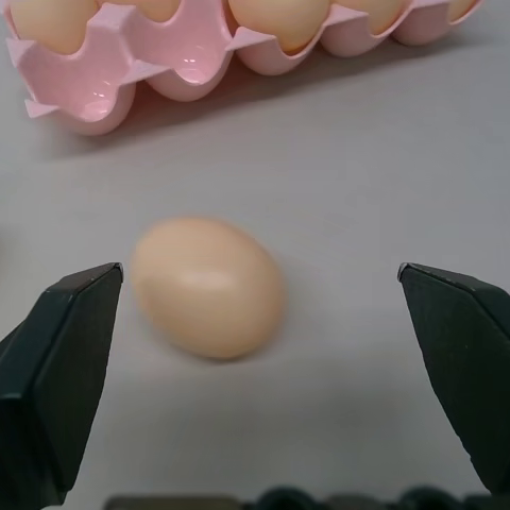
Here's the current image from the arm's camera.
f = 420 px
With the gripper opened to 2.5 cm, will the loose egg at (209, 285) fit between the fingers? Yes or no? No
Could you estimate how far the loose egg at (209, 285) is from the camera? I'd estimate 0.117 m.
